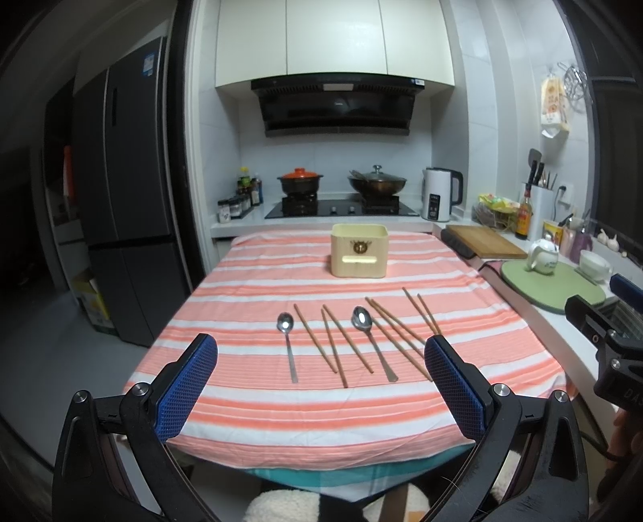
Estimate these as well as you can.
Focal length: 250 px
Depth ordering question: the spot at pixel column 381, row 205 in front of the spot at pixel column 476, row 248 relative to the camera? (yes/no)
Answer:
No.
Depth ordering question: the spot at pixel column 279, row 155 in front of the holder at pixel column 359, row 251 relative to the camera? (yes/no)
Answer:
No.
Depth ordering question: the spot at pixel column 264, row 113 in front of the spot at pixel column 277, row 90 relative to the camera? (yes/no)
Answer:
No.
Depth to the spot at pixel column 417, row 428, please.
Answer:
0.271 m.
Depth to the spot at pixel column 244, row 432, please.
Answer:
0.283 m.
Let me check the distance from the spot at pixel column 244, row 432 to the holder at pixel column 359, row 251.
Answer:
0.522 m.
